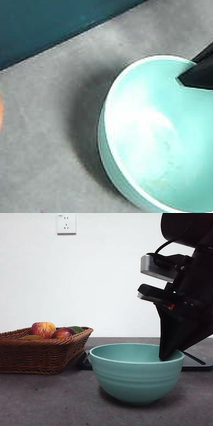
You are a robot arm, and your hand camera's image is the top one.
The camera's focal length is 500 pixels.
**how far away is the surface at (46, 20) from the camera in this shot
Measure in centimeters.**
40.6 cm

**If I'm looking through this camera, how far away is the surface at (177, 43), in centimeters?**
45.5 cm

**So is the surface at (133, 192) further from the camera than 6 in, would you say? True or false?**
true

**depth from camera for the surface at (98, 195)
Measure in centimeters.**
36.3 cm

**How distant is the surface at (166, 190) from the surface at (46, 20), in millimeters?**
164 mm

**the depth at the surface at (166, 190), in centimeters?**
38.1 cm

